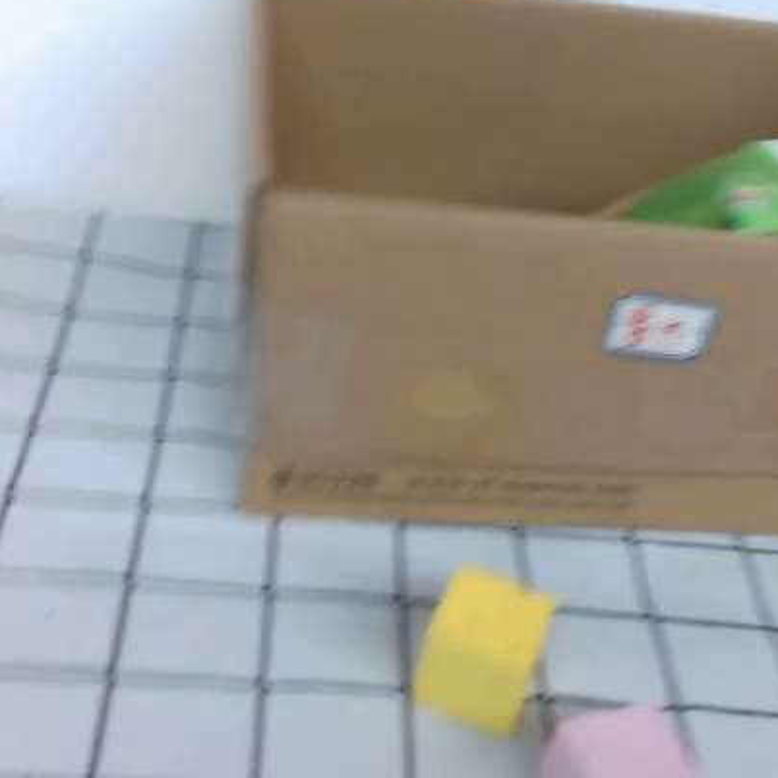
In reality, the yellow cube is 4 cm wide.
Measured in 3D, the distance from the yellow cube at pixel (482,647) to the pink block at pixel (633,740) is 5 cm.
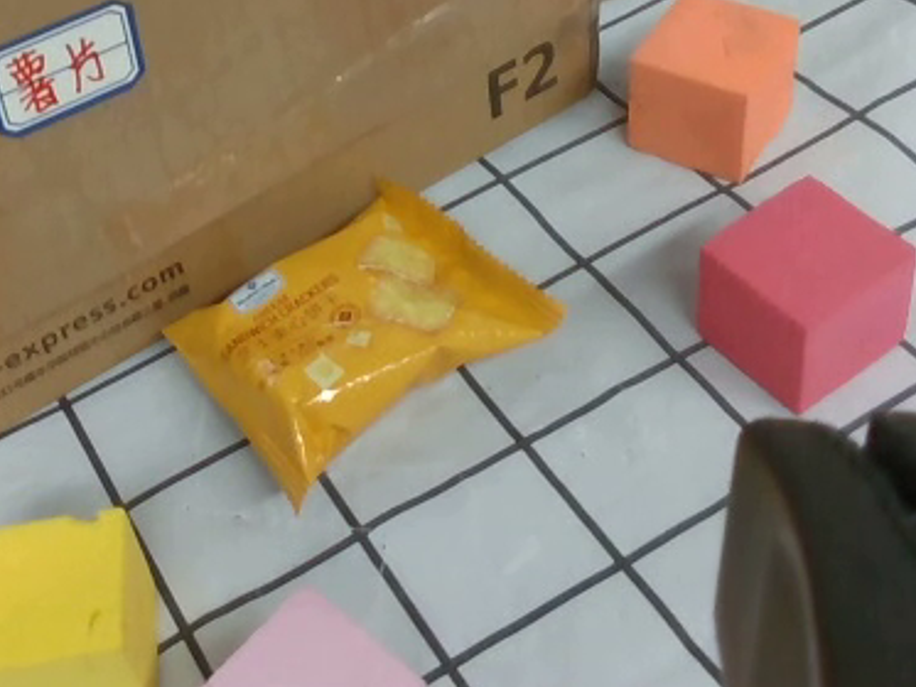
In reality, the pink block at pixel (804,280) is 5 cm wide.
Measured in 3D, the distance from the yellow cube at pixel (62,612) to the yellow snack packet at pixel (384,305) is 11 cm.
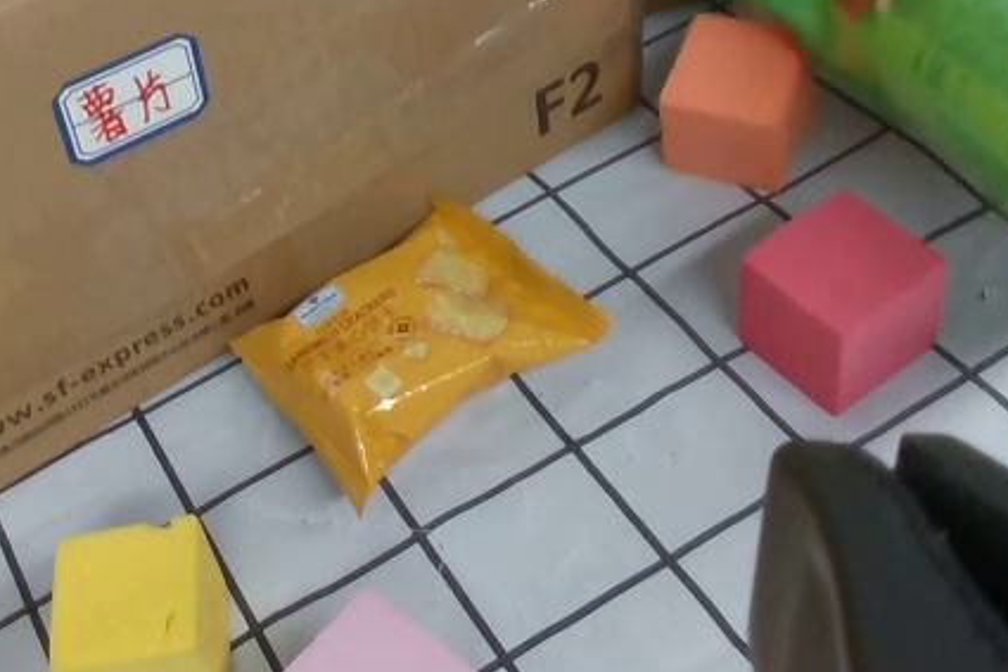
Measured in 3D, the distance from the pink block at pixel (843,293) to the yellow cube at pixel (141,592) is 18 cm.
